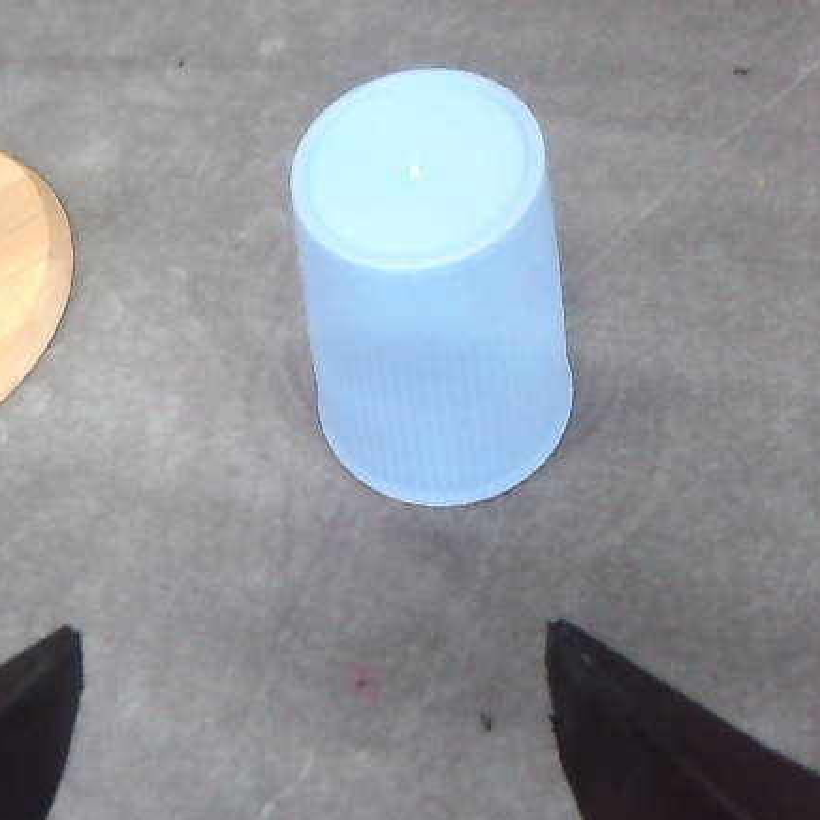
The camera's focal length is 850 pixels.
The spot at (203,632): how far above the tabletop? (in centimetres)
0 cm

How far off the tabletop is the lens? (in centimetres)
25 cm

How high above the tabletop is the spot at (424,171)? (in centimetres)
11 cm

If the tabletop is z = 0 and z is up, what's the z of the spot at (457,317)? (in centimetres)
9 cm

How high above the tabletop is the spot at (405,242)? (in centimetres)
11 cm

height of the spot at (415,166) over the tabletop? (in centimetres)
11 cm

